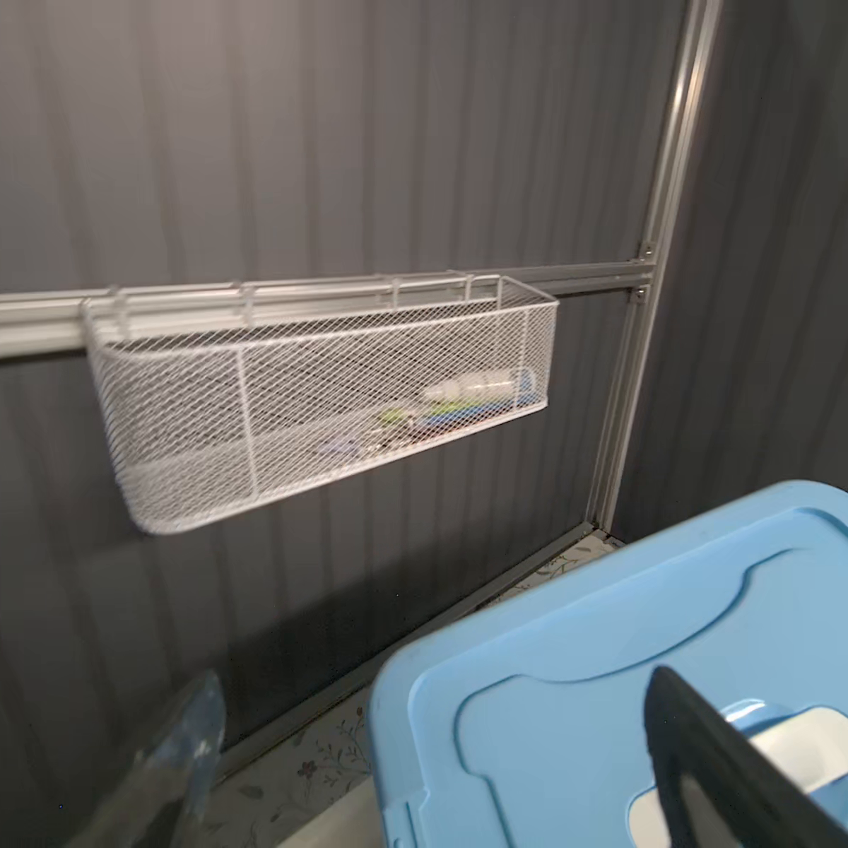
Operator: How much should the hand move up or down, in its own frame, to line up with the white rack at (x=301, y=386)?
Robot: down 3.5 cm
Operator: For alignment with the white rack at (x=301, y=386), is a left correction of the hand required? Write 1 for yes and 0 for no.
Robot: 1
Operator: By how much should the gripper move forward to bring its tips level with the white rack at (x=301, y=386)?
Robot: 23.6 cm
